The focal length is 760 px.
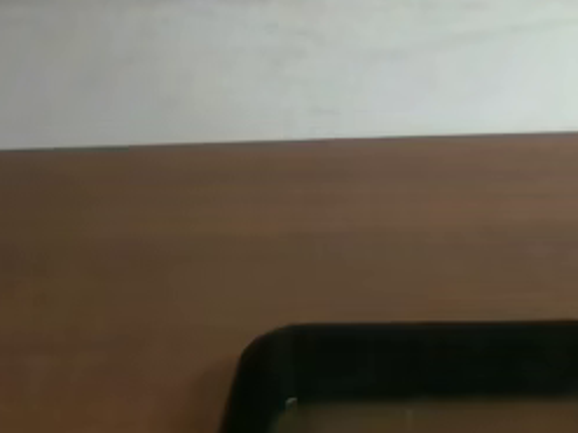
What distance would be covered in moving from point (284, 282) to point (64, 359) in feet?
0.40

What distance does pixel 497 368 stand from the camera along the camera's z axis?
0.33 m

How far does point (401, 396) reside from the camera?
343mm

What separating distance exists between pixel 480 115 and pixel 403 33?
0.303ft

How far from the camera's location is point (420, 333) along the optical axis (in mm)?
333

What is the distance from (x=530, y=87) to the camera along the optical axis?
591mm

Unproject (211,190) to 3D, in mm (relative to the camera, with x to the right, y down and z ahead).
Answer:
(-52, -18, 560)

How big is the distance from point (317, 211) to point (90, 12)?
238 millimetres

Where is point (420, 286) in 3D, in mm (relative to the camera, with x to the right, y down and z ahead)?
(75, 40, 427)

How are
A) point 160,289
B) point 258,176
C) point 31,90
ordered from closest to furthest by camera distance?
point 160,289 → point 258,176 → point 31,90

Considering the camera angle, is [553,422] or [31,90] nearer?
[553,422]

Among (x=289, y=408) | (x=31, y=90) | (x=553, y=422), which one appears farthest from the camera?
(x=31, y=90)

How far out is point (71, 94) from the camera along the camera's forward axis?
0.64 meters

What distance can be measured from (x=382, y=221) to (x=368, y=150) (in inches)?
4.56

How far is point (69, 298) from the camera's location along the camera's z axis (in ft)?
1.50

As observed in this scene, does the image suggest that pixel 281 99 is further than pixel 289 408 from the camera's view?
Yes

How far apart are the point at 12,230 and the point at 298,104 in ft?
0.75

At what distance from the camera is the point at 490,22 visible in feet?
1.87

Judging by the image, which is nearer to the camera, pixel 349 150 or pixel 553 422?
pixel 553 422

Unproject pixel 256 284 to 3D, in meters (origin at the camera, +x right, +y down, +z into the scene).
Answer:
(-0.017, 0.039, 0.448)

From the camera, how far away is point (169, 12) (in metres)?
0.60

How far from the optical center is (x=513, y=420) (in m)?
0.32

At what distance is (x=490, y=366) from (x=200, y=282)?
18.9cm
